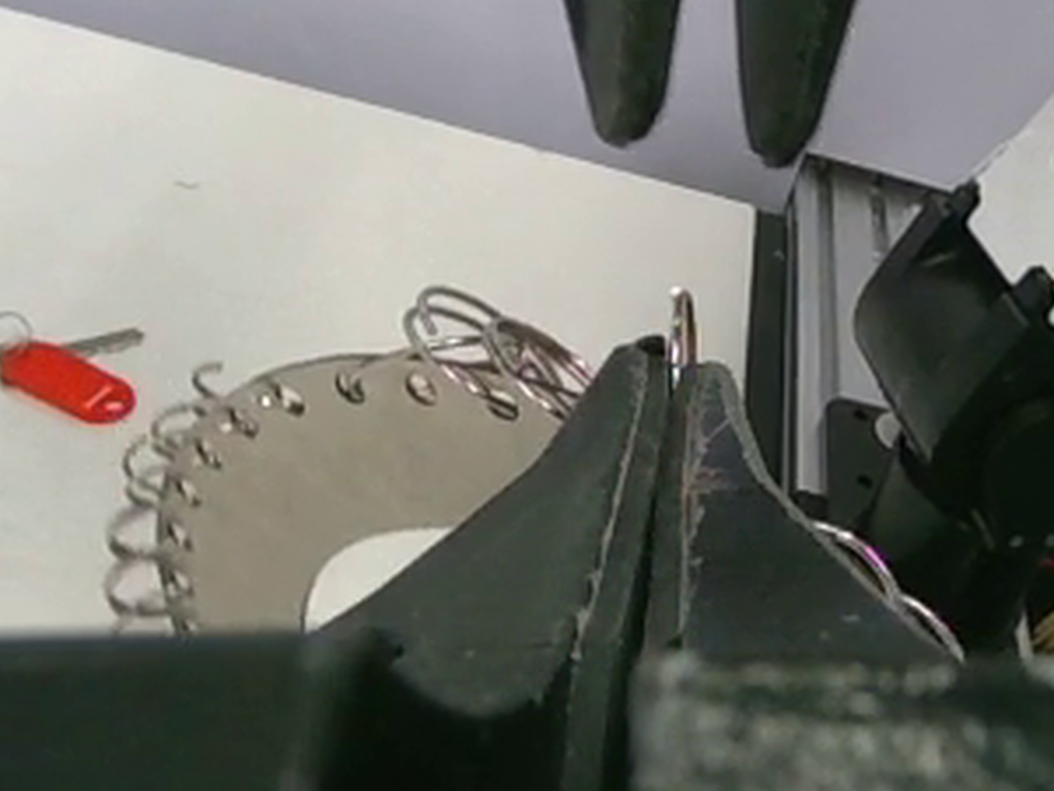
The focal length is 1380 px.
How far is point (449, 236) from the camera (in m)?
0.604
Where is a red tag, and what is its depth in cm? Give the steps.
Pixel: (68, 383)
Edge pixels: (2, 350), (128, 413)
Size in pixels = √((128 − 2)² + (413 − 350)²) = 141 px
Physical size ≈ 5.0 cm
Distance from the camera = focal length × physical size / size in pixels = 1380 × 5.0 / 141 = 48.9 cm
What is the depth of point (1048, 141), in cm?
39.9
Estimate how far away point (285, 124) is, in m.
0.640
